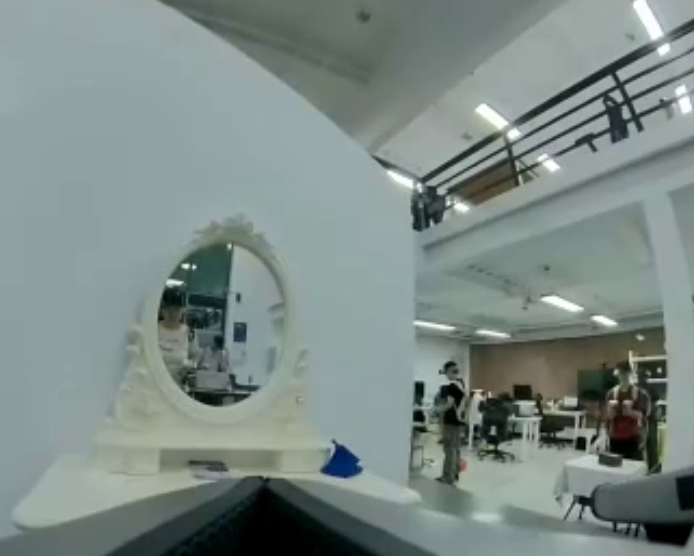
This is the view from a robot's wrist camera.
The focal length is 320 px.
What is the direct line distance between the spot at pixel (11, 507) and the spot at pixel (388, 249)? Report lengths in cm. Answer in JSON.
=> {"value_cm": 176.7}
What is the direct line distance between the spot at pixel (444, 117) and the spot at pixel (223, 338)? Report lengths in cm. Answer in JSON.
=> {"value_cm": 614.3}
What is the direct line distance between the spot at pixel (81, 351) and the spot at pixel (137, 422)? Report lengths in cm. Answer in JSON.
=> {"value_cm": 28.3}
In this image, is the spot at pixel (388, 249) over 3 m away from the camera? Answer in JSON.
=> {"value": false}
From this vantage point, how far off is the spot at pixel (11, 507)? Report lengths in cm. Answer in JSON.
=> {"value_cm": 49.0}
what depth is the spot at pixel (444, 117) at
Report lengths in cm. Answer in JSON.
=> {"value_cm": 584.7}
